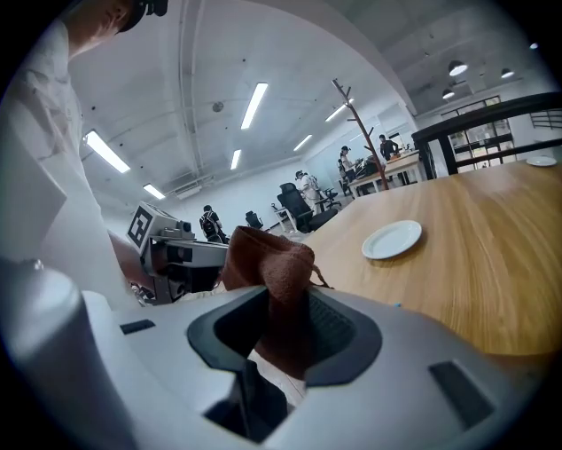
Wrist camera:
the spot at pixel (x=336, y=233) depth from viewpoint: 0.50 m
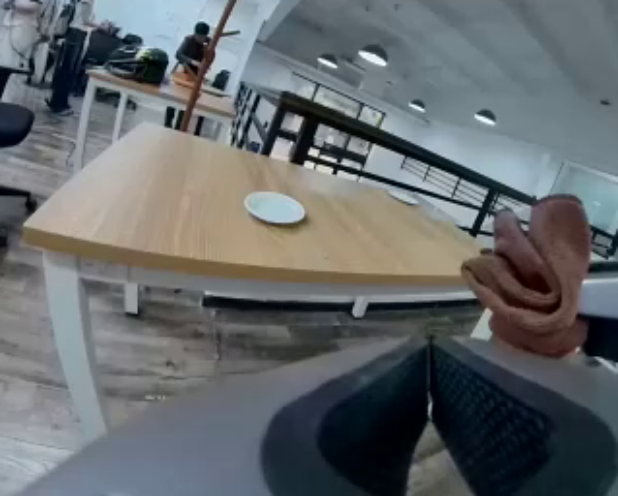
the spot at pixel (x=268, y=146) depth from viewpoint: 1.27 m
